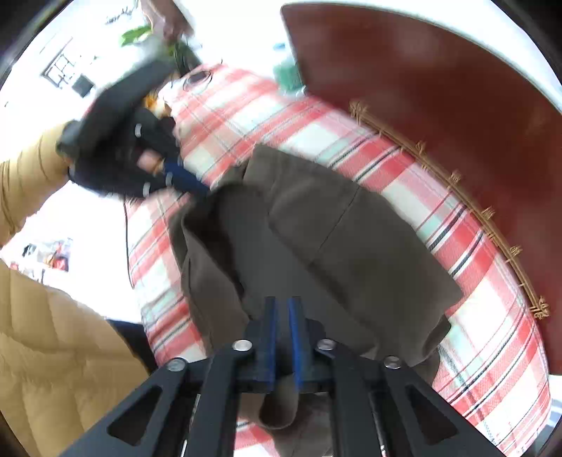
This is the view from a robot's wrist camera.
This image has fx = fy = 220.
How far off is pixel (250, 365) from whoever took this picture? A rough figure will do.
Looks like 7 centimetres.
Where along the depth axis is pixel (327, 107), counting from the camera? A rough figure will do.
Roughly 37 centimetres from the viewpoint.
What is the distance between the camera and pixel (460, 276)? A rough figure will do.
Roughly 22 centimetres.
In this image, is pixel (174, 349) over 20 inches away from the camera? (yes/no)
No.
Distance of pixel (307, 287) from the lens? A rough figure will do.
Maybe 24 centimetres.
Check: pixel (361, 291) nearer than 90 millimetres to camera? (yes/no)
No.
